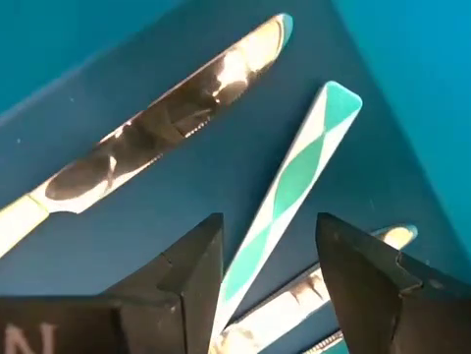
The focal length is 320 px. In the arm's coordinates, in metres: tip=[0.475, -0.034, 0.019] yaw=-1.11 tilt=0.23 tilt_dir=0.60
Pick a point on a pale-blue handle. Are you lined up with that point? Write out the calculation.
Pale-blue handle: pixel (303, 172)
Where the gripper would land: (276, 217)
Gap right in the picture ≈ 0.010 m
Gap up in the picture ≈ 0.017 m
Picture right, in the arm's axes = (cos(yaw), sin(yaw)) = (cos(-1.11), sin(-1.11)) = (0.445, -0.896)
Picture up, in the arm's axes = (-sin(yaw), cos(yaw)) = (0.896, 0.445)
Move = gap right · picture right + gap up · picture up = 0.010 · (0.445, -0.896) + 0.017 · (0.896, 0.445) = (0.020, -0.001) m
Goal = tip + move = (0.475, -0.034) + (0.020, -0.001) = (0.495, -0.035) m
Length of the move = √(0.020² + (-0.001)²) = 0.02002 m
Lined up (within 0.02 m)? 0.02002 ≥ 0.02, so no
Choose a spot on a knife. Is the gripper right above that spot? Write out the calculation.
Knife: pixel (161, 117)
Where the gripper would land: (276, 217)
Gap right in the picture ≈ -0.043 m
Gap up in the picture ≈ 0.038 m
Picture right, in the arm's axes = (cos(yaw), sin(yaw)) = (cos(-1.11), sin(-1.11)) = (0.445, -0.896)
Picture up, in the arm's axes = (-sin(yaw), cos(yaw)) = (0.896, 0.445)
Move = gap right · picture right + gap up · picture up = -0.043 · (0.445, -0.896) + 0.038 · (0.896, 0.445) = (0.015, 0.055) m
Goal = tip + move = (0.475, -0.034) + (0.015, 0.055) = (0.490, 0.021) m
Length of the move = √(0.015² + 0.055²) = 0.057 m
Lined up (within 0.02 m)? 0.057 ≥ 0.02, so no
